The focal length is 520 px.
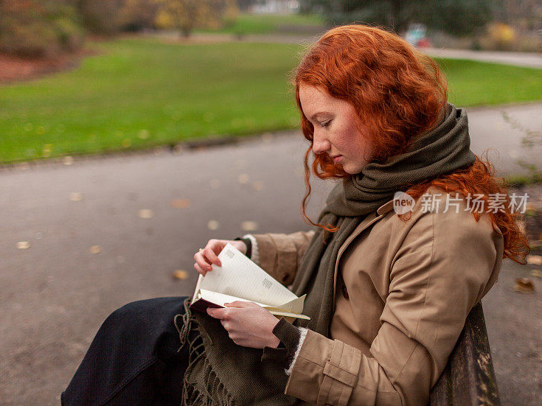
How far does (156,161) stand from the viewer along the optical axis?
6798 mm

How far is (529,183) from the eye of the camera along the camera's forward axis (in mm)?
4837

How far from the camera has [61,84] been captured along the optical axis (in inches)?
450

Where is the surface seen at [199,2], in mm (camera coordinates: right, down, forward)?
(-5191, -14547, 37507)

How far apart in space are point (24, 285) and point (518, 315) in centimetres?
324

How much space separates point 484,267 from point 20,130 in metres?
7.12

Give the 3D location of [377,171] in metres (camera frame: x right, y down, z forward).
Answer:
(0.34, -0.10, 1.68)

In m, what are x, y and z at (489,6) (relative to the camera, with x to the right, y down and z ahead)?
(6.44, -5.81, 15.42)

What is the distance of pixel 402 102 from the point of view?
164 centimetres

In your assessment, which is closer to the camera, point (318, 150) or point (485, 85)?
point (318, 150)

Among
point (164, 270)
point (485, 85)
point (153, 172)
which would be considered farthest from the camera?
point (485, 85)

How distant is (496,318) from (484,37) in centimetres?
1714

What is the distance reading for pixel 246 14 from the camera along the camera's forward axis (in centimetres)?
4872

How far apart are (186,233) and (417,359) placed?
334cm

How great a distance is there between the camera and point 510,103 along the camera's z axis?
10589mm

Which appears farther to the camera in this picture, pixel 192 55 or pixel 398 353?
pixel 192 55

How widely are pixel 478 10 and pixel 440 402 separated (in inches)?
645

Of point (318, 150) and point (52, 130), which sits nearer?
point (318, 150)

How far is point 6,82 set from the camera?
725 cm

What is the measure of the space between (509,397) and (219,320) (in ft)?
4.99

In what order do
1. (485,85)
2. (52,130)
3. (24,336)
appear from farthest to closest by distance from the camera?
1. (485,85)
2. (52,130)
3. (24,336)

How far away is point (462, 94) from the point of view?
39.9 feet

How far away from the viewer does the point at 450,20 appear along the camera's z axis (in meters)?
15.8
